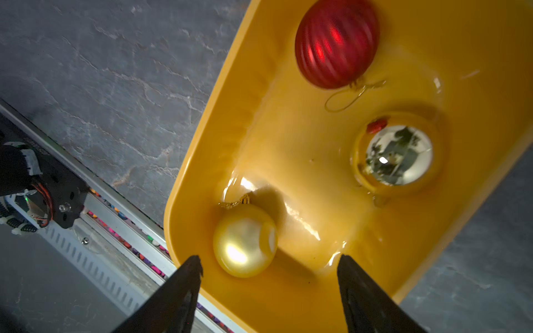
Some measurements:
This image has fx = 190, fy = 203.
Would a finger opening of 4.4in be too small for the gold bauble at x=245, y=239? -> No
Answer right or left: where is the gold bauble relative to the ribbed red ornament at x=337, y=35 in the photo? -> left
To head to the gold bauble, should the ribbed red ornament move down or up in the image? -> down
